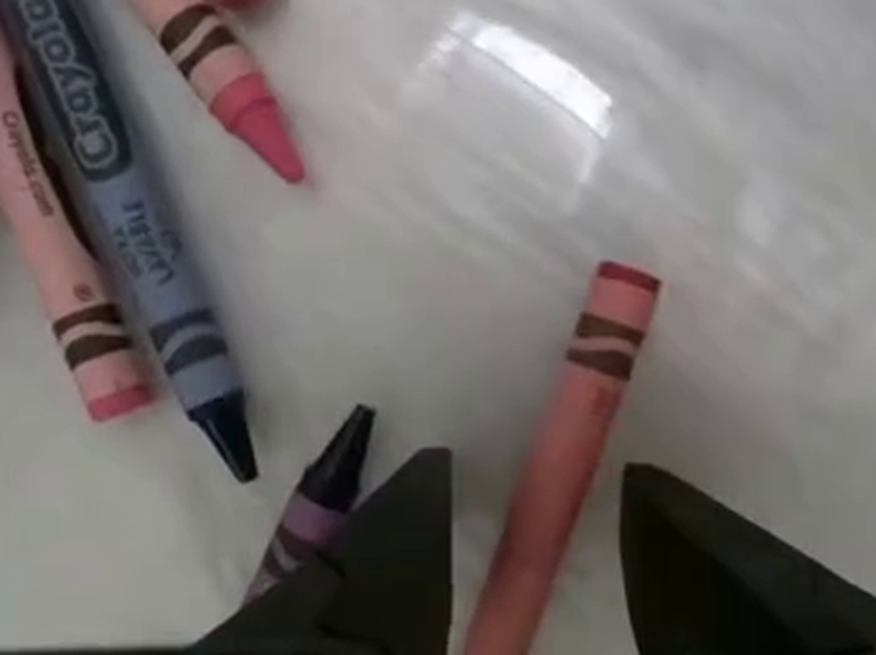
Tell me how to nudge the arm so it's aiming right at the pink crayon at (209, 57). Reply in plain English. The move is 4.0 cm left and 5.5 cm up.
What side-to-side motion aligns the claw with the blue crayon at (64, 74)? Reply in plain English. Something like 5.7 cm left.
